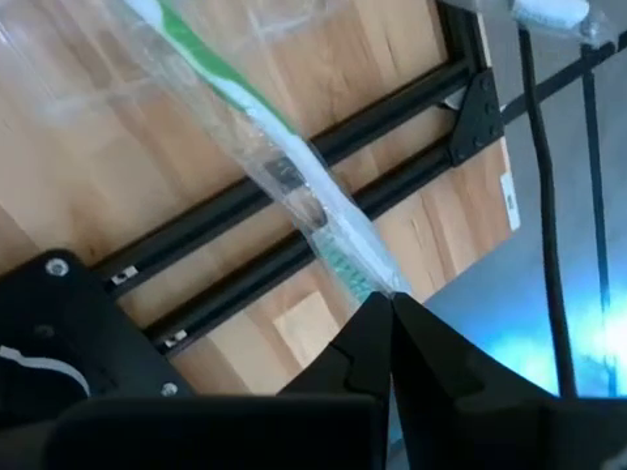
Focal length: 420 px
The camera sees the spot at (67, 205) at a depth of 0.251 m.
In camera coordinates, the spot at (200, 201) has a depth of 0.283 m.
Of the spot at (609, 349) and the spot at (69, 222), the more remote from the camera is the spot at (609, 349).
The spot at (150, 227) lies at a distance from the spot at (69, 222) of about 0.043 m.
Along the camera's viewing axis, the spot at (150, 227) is 0.274 m out.
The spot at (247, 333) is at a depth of 0.315 m.
